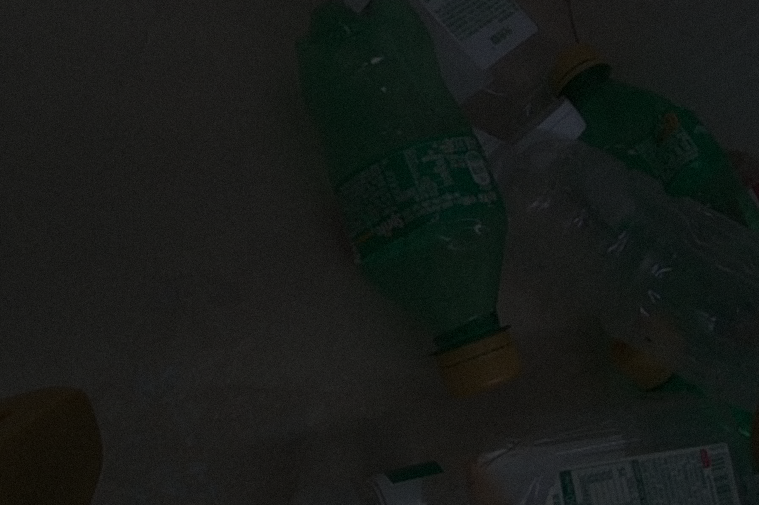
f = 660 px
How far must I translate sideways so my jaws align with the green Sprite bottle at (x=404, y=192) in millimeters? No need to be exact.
Left: 5 millimeters
